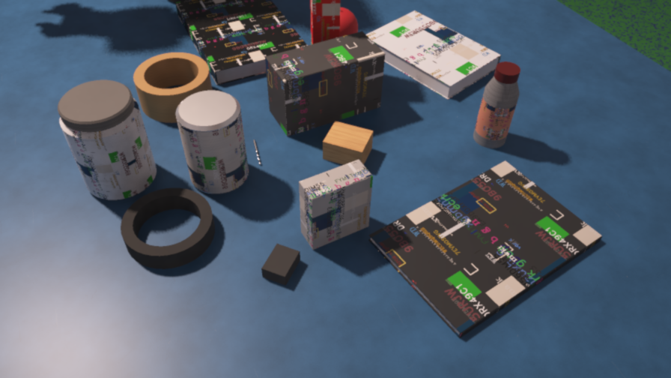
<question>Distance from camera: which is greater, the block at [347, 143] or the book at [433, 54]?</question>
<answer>the book</answer>
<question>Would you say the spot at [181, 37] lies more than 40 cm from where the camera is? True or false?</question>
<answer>true</answer>
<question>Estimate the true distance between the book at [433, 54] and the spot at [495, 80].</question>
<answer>approximately 19.4 cm</answer>
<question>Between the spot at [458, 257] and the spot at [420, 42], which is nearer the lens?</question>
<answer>the spot at [458, 257]</answer>
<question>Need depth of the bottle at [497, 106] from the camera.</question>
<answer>approximately 73.5 cm</answer>
